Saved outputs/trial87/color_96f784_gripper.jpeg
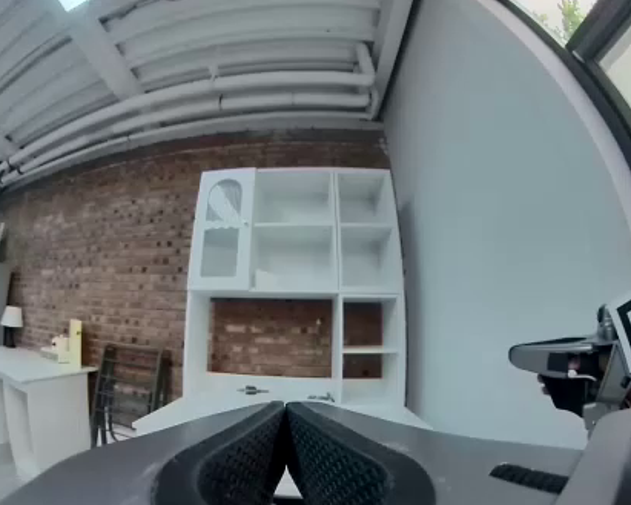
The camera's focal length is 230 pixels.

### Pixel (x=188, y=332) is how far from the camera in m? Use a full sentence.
The estimated depth of pixel (x=188, y=332) from the camera is 0.92 m.

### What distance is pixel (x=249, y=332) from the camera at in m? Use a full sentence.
Measured from the camera, pixel (x=249, y=332) is 1.22 m away.

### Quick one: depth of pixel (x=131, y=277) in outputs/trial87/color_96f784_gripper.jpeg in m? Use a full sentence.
Relative to the camera, pixel (x=131, y=277) in outputs/trial87/color_96f784_gripper.jpeg sits at a depth of 1.27 m.

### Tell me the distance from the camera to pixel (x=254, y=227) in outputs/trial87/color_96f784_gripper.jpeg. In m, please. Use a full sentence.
The depth of pixel (x=254, y=227) in outputs/trial87/color_96f784_gripper.jpeg is 1.11 m.

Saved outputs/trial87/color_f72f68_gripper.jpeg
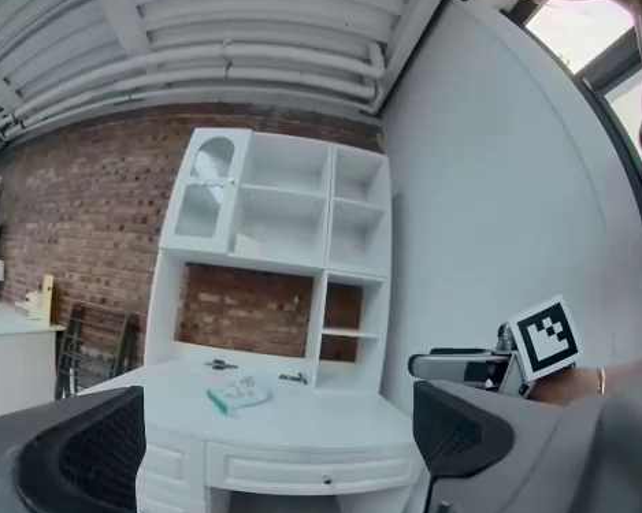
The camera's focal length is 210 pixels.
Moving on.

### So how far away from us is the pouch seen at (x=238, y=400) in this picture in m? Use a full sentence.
Measured from the camera, the pouch seen at (x=238, y=400) is 0.50 m away.

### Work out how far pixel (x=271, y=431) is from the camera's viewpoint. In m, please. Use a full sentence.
From the lens, pixel (x=271, y=431) is about 0.40 m away.

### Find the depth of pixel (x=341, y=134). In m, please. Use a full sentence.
The camera sees pixel (x=341, y=134) at a depth of 1.48 m.

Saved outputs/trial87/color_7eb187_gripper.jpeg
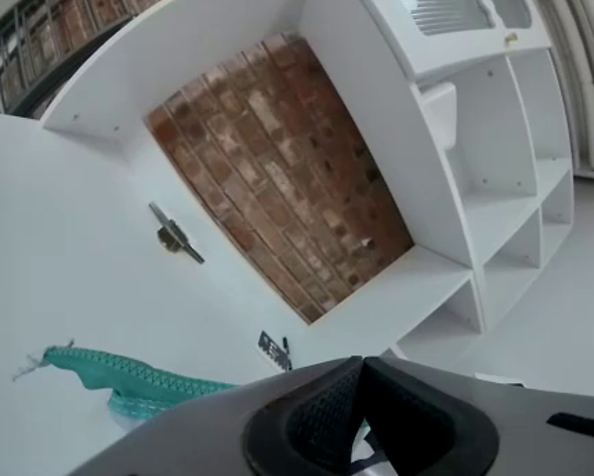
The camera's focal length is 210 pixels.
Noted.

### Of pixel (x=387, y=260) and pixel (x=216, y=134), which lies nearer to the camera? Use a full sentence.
Depth-wise, of pixel (x=387, y=260) and pixel (x=216, y=134), the nearer is pixel (x=216, y=134).

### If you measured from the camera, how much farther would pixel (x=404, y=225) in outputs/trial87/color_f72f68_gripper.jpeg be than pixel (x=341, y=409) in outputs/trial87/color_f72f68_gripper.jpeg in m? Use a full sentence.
Along the viewing axis, pixel (x=404, y=225) in outputs/trial87/color_f72f68_gripper.jpeg lies beyond pixel (x=341, y=409) in outputs/trial87/color_f72f68_gripper.jpeg by 0.61 m.

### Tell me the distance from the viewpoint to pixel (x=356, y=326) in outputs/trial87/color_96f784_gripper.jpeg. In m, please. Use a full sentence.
Measured from the camera, pixel (x=356, y=326) in outputs/trial87/color_96f784_gripper.jpeg is 1.27 m away.

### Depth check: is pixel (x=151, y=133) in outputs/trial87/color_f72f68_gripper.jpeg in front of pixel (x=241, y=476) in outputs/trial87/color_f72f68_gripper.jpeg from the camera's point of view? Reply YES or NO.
NO

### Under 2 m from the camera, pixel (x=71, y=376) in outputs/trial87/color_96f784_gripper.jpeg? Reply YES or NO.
YES

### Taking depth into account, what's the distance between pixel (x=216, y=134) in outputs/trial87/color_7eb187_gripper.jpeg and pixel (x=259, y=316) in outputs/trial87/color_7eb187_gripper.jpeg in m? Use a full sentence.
The distance separating pixel (x=216, y=134) in outputs/trial87/color_7eb187_gripper.jpeg and pixel (x=259, y=316) in outputs/trial87/color_7eb187_gripper.jpeg is roughly 0.49 m.

